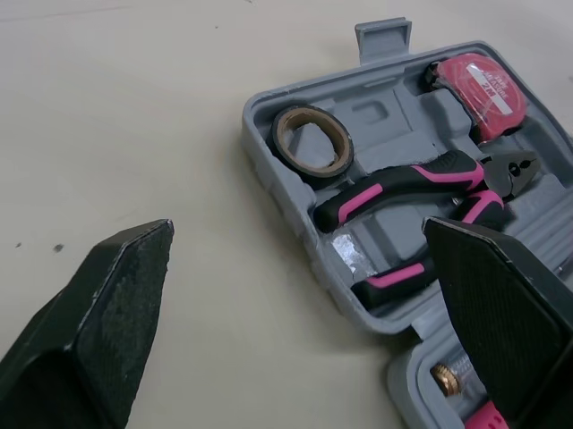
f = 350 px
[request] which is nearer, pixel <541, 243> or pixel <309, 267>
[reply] It looks like pixel <309, 267> is nearer.
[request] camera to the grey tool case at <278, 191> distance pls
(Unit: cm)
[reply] I'd say 16.2 cm.
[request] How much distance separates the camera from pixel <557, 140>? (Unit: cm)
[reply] Roughly 22.3 cm from the viewpoint.
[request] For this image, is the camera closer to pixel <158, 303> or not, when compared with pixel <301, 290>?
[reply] Yes
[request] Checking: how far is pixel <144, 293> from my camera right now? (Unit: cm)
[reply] Estimated at 7.7 cm.
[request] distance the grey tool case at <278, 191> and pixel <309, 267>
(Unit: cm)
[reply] 3.8 cm or so.
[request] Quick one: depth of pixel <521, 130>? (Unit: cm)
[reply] Somewhere near 22.7 cm.
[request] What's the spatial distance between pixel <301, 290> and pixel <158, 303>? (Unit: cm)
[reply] My estimate is 8.0 cm.
